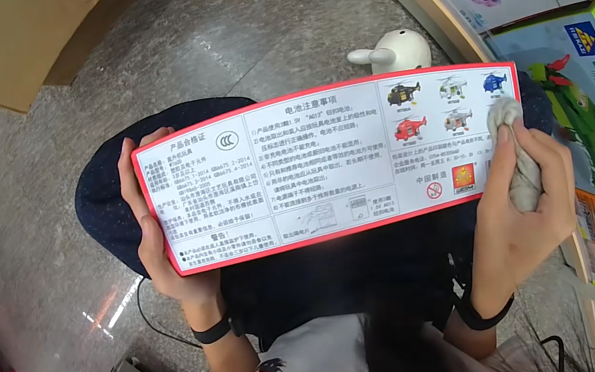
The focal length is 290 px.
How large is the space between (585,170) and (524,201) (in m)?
0.356

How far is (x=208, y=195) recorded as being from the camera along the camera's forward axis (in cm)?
18.8

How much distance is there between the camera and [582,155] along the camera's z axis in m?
0.293

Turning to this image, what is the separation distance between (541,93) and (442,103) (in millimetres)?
227

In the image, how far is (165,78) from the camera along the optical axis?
48.8cm

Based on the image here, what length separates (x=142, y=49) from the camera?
0.473 metres

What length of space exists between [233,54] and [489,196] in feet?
1.521

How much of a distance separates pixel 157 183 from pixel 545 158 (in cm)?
25.6

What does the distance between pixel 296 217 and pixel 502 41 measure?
37.9 centimetres

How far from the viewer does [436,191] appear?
0.184 m

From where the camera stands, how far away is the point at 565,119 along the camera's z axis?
11.29 inches

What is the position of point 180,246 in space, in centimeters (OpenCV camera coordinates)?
(-8.6, 4.2, 19.8)

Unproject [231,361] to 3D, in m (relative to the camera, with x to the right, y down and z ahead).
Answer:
(-0.082, 0.194, 0.284)

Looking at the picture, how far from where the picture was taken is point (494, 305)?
181mm

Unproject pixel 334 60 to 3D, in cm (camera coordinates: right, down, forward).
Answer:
(5.8, -22.1, 47.9)

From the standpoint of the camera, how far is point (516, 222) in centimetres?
15.0

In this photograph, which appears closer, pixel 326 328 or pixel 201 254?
pixel 201 254

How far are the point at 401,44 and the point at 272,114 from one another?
1.021 feet

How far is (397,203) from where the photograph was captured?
187mm
